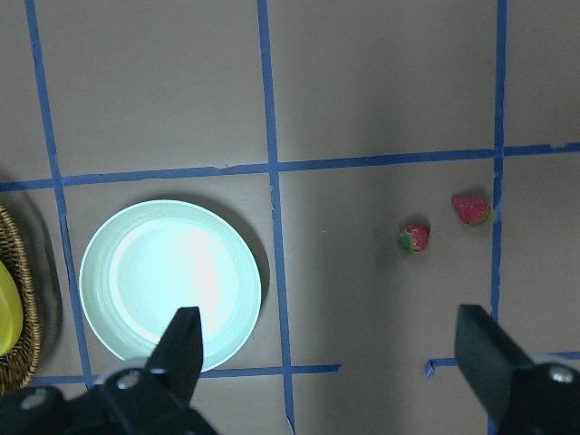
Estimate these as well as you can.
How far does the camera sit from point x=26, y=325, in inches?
Close to 18.4 inches.
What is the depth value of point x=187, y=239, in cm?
About 45.9 centimeters from the camera.
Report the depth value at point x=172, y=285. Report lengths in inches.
Roughly 18.4 inches from the viewpoint.
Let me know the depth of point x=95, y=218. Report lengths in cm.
Roughly 46.5 centimeters.
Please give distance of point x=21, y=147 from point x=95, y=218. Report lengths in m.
Looks like 0.109 meters.
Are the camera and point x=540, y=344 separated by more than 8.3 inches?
yep
